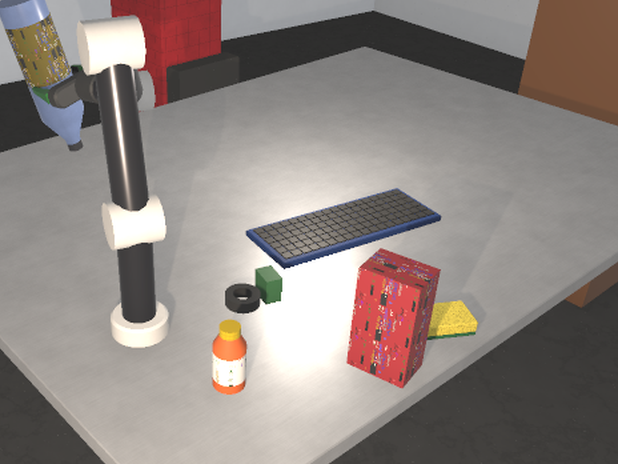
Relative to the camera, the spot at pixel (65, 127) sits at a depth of 146 cm.
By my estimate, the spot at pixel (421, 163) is 174 cm from the camera.
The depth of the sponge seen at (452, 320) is 120 cm.
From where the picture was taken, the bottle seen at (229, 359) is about 102 cm away.
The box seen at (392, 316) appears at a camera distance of 105 cm.
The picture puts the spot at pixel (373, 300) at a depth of 105 cm.
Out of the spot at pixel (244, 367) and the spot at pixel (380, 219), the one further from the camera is the spot at pixel (380, 219).
